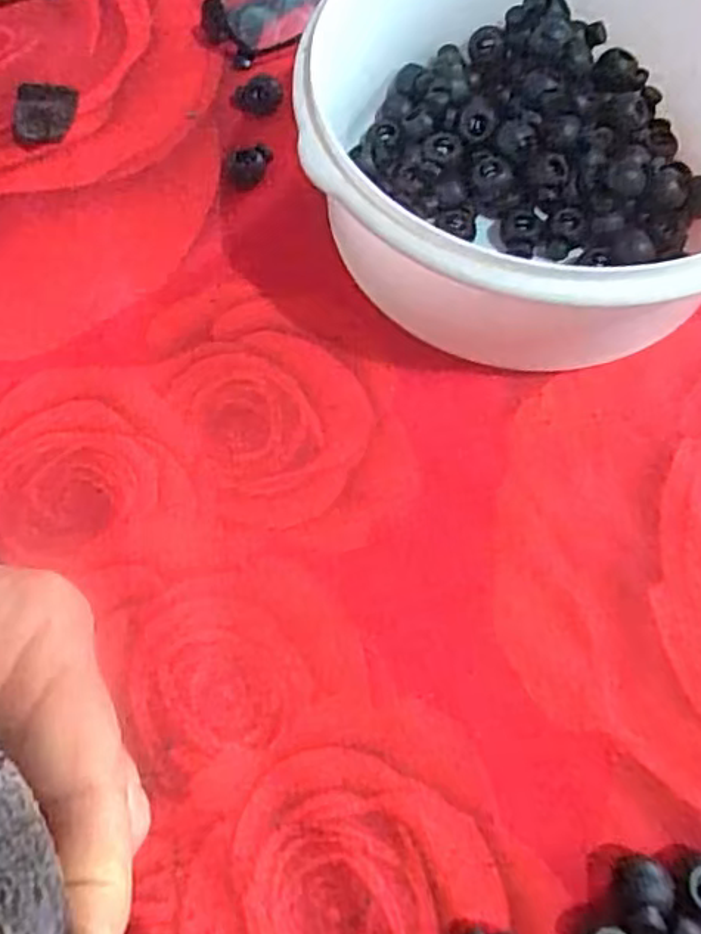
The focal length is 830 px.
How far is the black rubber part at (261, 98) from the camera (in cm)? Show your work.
Opposite edges: (233, 96), (284, 96)
True size ≈ 2.2 cm
Size in pixels = 284 - 233 = 51 px
Distance from the camera = focal length · true size / size in pixels = 830 · 2.2 / 51 = 35.8 cm
